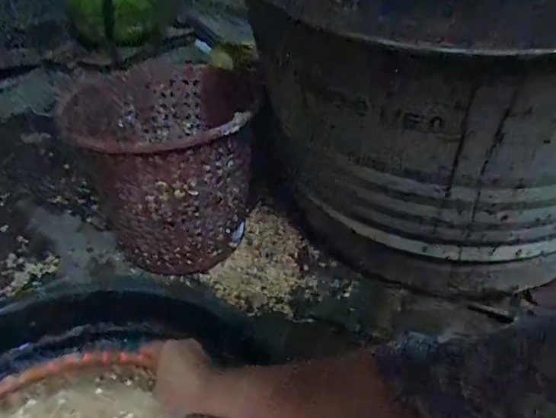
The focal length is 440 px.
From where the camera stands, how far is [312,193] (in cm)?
61.9

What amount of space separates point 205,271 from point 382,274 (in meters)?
0.287

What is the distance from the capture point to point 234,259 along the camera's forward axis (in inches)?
29.41

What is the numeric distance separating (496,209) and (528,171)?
0.212ft

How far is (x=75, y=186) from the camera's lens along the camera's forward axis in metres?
0.916

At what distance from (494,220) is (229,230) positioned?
393 millimetres

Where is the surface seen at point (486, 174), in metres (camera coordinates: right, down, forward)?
(0.204, -0.034, 0.432)

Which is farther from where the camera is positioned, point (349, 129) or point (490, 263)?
point (490, 263)

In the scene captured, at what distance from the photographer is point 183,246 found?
2.234ft

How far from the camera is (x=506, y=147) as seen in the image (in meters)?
0.400

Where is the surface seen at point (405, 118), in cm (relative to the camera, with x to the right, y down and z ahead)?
(11.7, -8.3, 40.4)

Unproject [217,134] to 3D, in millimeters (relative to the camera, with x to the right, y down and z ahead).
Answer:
(-77, -95, 562)

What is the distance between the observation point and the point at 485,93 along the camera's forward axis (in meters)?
0.350

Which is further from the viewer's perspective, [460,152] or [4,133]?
[4,133]

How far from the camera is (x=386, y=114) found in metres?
0.410

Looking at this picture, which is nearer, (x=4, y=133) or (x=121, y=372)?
(x=121, y=372)

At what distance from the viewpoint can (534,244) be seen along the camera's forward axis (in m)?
0.527

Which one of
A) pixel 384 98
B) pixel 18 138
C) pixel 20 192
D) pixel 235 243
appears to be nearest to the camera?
pixel 384 98

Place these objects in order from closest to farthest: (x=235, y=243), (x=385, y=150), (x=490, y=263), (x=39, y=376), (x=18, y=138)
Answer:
(x=385, y=150) < (x=39, y=376) < (x=490, y=263) < (x=235, y=243) < (x=18, y=138)

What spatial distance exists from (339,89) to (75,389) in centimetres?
44.8

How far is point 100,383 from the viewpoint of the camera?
52.0 centimetres

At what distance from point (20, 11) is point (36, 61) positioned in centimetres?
13.3

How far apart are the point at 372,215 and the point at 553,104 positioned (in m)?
0.250
